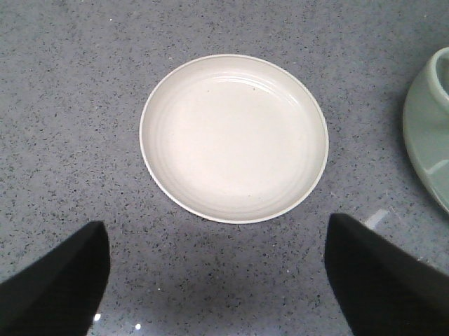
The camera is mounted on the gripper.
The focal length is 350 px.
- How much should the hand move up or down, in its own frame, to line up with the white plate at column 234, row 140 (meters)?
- down by 0.054 meters
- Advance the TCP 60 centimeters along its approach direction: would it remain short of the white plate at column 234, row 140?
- no
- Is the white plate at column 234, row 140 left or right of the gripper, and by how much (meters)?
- right by 0.024 meters
